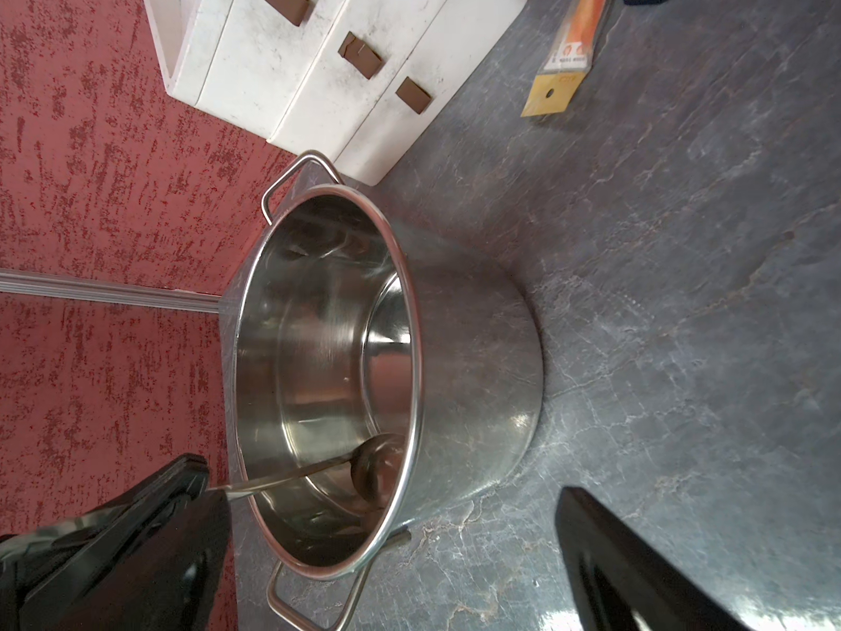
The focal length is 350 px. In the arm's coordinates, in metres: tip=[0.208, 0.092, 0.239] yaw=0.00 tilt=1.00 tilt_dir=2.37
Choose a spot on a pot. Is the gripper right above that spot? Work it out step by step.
Pot: at (479, 382)
Where the gripper would land: (636, 428)
Offset right in the image ~ -0.054 m
Offset up in the image ~ 0.029 m
Image right, in the arm's axes = (cos(yaw), sin(yaw)) = (cos(0.00), sin(0.00)) = (1.000, 0.000)
Image up, in the arm's axes = (-sin(yaw), cos(yaw)) = (0.000, 1.000)
Move = offset right * image right + offset up * image up = -0.054 * (1.000, 0.000) + 0.029 * (0.000, 1.000) = (-0.054, 0.029) m
New position = tip + move = (0.208, 0.092) + (-0.054, 0.029) = (0.154, 0.121) m
Distance to move = sqrt((-0.054)**2 + 0.029**2) = 0.061 m
Lined up (within 0.02 m)? 0.061 >= 0.02, so no
